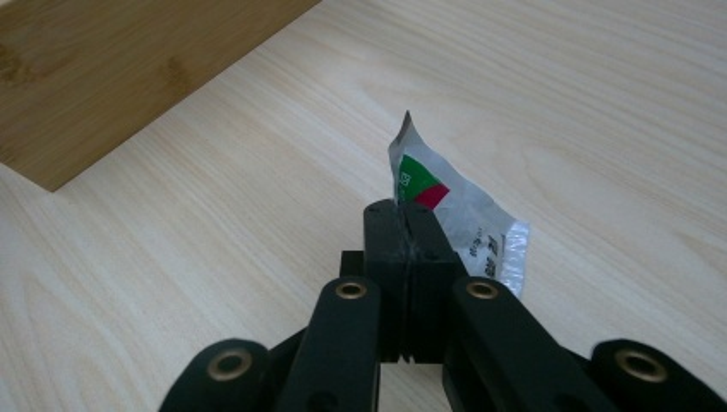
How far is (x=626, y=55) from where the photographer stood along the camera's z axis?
202mm

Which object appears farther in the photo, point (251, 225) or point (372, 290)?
point (251, 225)

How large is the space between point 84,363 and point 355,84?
175 millimetres

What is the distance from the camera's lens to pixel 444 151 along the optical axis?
180 mm

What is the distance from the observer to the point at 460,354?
71 mm

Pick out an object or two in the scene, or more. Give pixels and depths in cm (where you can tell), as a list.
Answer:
- table [602,103]: 18.7 cm
- silver tea packet [455,217]

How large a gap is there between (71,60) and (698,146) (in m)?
0.28

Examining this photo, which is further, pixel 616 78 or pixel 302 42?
pixel 302 42

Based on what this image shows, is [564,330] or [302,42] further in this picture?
[302,42]

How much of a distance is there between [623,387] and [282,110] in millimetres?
184

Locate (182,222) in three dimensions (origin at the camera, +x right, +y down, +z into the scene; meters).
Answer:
(-0.083, 0.008, 0.171)

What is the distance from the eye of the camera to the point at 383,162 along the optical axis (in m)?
0.18

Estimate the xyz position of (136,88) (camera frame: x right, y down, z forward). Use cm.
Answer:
(-11.3, -5.8, 18.5)

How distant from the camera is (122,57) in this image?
0.17m

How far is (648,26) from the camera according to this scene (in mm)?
212

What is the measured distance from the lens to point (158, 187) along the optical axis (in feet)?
0.59

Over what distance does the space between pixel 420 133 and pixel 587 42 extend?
0.12 m

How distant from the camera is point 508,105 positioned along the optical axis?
19.0cm
